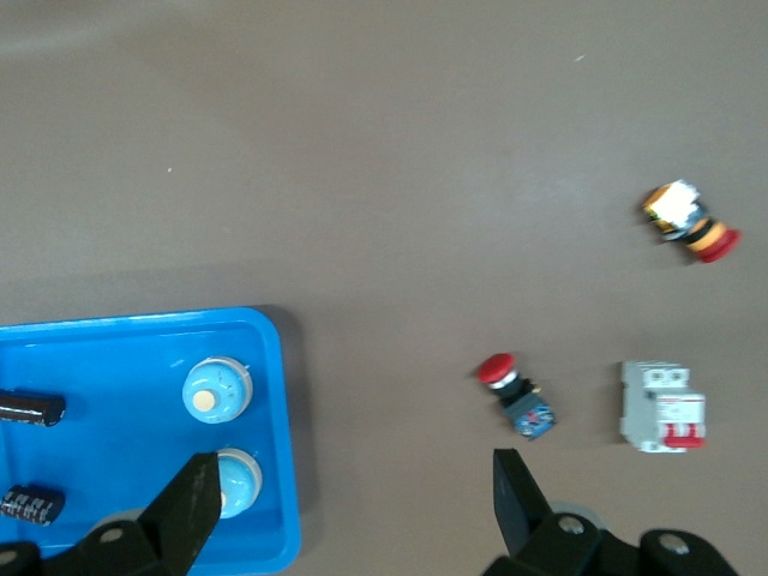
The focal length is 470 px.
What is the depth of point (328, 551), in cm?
47.8
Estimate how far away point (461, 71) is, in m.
0.43
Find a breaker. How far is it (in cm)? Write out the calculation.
Position in the image: (664, 408)
Edges: (623, 407), (705, 407)
Apparent span = 705 - 623 = 82 px
Real span ≈ 6.9 cm
Depth = focal length * real span / apparent span = 470 * 6.9 / 82 = 39.5 cm
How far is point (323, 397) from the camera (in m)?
0.46
